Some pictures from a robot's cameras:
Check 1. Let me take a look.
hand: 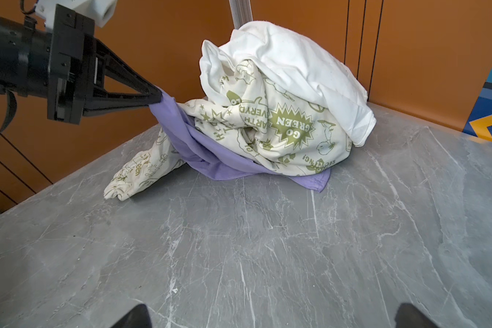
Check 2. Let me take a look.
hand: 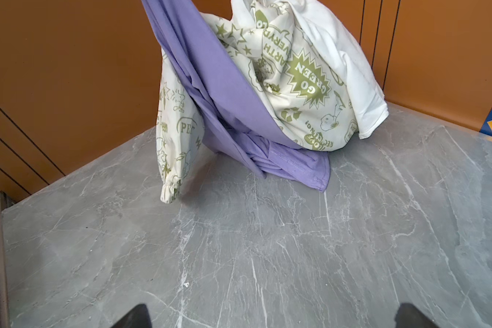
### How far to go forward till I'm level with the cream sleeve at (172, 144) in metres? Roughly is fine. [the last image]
0.25 metres.

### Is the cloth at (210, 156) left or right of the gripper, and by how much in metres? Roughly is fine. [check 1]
About 0.09 metres left, I think.

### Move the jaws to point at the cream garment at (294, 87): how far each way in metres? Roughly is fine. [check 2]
It needs 0.03 metres right and 0.03 metres up.

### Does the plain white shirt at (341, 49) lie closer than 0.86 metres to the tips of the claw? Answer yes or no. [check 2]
yes

